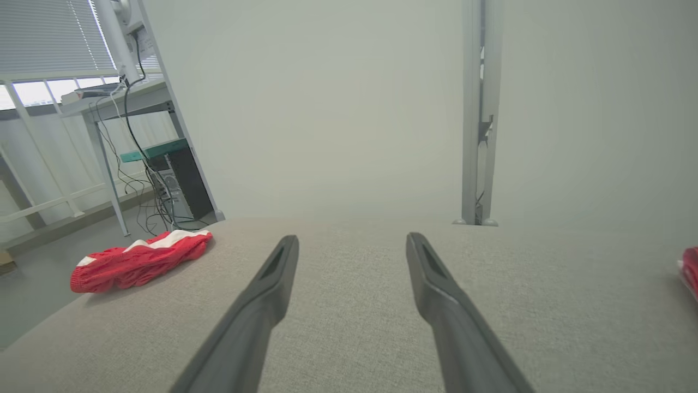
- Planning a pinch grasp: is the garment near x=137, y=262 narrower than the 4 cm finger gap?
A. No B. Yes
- A
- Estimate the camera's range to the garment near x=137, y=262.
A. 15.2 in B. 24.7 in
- A
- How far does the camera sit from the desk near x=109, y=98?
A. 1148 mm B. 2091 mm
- A
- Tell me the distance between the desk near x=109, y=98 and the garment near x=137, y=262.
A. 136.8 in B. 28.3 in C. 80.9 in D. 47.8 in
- D
